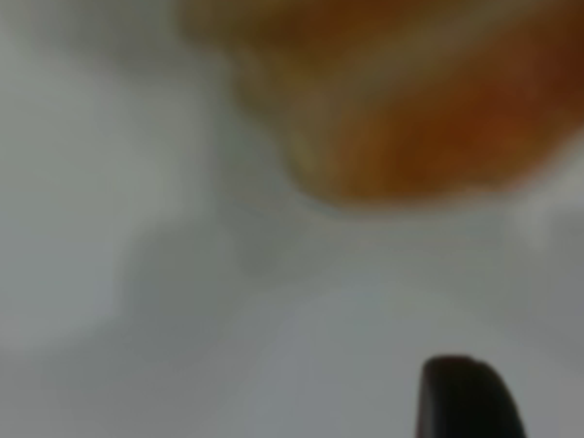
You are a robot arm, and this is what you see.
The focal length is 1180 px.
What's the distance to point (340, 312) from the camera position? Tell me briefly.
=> Roughly 207 millimeters.
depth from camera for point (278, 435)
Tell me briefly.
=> I'd estimate 211 millimeters.
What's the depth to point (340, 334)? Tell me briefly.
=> Depth: 208 millimeters.
